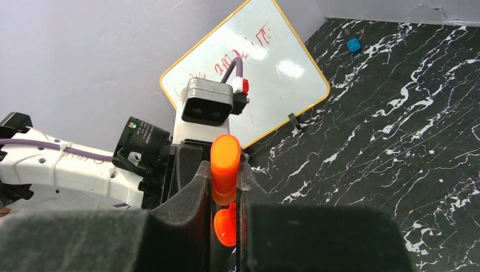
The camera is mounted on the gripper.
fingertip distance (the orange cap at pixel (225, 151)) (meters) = 0.024
